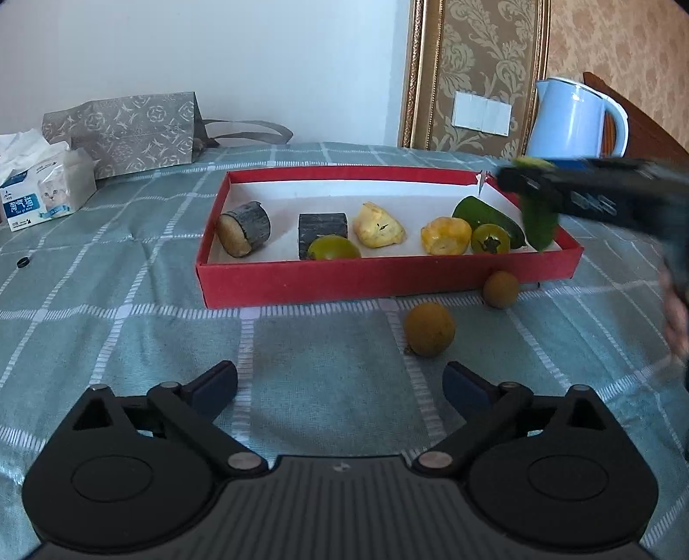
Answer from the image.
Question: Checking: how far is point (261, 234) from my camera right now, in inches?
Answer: roughly 9.4 in

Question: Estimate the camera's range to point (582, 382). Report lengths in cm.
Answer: roughly 16.0 cm

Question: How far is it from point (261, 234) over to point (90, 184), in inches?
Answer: roughly 13.5 in

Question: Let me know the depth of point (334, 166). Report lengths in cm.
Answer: roughly 34.6 cm

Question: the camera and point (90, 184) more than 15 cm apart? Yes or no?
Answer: yes

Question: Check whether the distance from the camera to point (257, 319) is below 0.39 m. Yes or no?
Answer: yes

